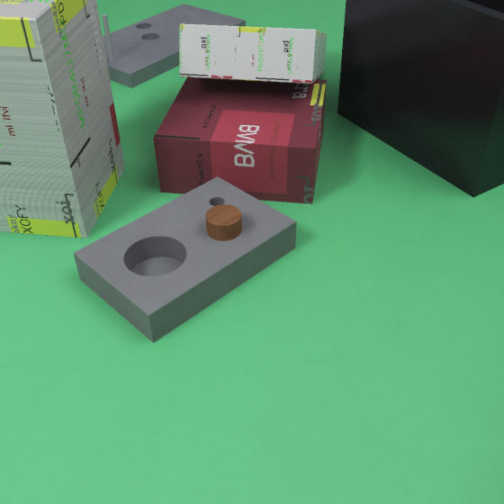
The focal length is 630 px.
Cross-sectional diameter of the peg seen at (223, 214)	0.020 meters
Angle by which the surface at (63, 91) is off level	90°
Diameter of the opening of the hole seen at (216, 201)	0.009 meters
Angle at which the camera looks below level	40°
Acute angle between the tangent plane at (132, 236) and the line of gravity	90°
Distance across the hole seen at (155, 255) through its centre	0.033 meters
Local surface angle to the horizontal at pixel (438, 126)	90°
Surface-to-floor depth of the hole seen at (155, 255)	0.015 meters
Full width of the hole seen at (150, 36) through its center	0.017 meters
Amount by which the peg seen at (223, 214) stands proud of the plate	0.010 meters
